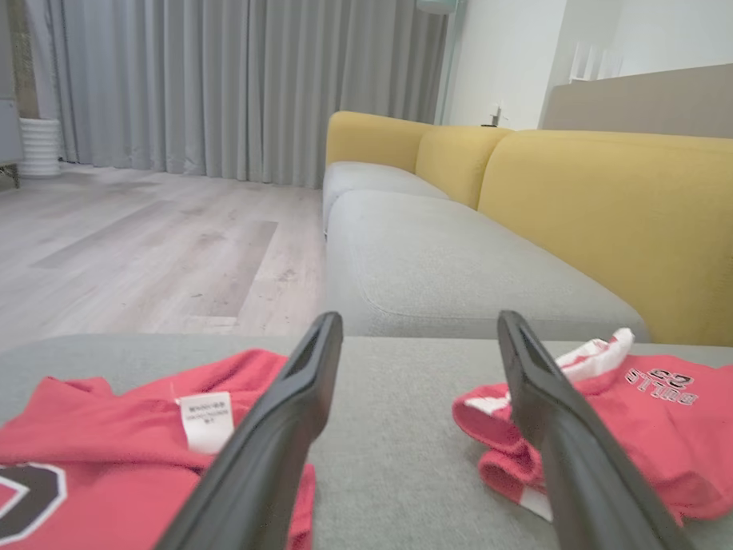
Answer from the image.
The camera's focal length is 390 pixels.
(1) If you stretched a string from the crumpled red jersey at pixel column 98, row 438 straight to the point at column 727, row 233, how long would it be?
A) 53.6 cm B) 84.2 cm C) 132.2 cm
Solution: B
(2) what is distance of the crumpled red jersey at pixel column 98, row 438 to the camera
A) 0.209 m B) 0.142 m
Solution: A
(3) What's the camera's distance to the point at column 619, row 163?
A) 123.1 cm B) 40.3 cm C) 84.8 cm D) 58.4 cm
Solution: C
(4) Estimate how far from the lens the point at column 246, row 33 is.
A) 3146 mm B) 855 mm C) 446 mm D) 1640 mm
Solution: A
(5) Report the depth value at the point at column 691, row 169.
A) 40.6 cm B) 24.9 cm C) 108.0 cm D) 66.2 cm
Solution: D
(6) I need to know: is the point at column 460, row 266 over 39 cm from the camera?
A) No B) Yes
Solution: B
